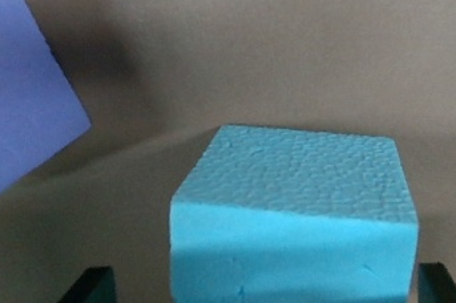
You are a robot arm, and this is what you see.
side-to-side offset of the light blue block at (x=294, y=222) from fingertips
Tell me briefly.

Something like 9 mm to the right.

